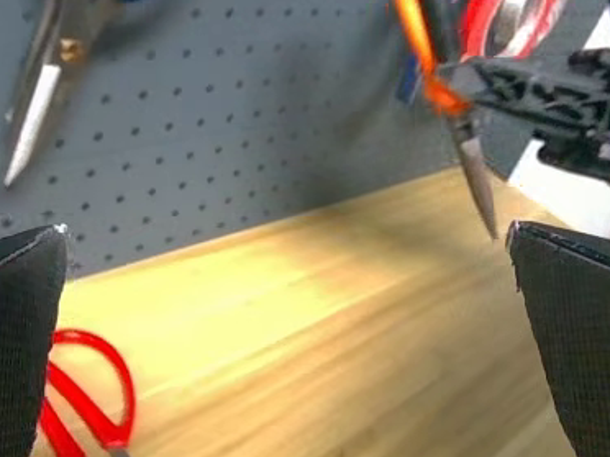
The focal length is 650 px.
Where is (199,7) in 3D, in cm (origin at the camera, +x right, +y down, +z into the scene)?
(-5.8, -12.0, 34.0)

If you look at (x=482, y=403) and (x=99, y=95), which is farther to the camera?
(x=482, y=403)

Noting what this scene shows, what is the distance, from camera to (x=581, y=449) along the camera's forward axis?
90 mm

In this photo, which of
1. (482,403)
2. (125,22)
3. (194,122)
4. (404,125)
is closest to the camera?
(125,22)

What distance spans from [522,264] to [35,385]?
7.6 cm

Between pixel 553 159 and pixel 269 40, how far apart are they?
0.18 metres

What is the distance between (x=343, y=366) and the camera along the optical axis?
17.54 inches

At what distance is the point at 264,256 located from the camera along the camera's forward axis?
507 millimetres

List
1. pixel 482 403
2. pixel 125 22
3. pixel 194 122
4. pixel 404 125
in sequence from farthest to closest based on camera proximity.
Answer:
pixel 404 125
pixel 482 403
pixel 194 122
pixel 125 22

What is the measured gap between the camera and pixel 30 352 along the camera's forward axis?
0.275 ft

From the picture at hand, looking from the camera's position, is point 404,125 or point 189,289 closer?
point 189,289

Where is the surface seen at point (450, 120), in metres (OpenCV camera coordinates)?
(0.076, -0.058, 0.355)

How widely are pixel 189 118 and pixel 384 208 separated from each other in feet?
0.90

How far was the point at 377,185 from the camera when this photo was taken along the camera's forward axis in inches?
24.30

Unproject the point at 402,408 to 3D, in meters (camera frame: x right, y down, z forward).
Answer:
(0.061, 0.117, 0.437)

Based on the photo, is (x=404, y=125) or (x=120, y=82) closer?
(x=120, y=82)

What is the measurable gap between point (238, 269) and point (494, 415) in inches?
8.00

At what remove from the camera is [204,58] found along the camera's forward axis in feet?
1.20

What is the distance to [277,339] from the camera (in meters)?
0.44

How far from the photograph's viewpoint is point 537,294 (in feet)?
0.34

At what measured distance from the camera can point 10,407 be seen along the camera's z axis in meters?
0.08

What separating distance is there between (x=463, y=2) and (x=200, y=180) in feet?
0.75
